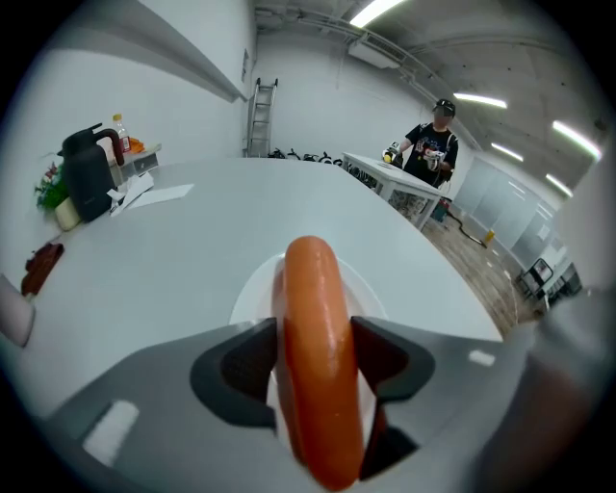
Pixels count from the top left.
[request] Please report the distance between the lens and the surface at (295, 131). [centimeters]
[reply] 232.1 cm.
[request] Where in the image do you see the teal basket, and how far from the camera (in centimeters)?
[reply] I can't see the teal basket here.
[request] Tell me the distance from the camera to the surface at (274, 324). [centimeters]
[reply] 10.2 cm.
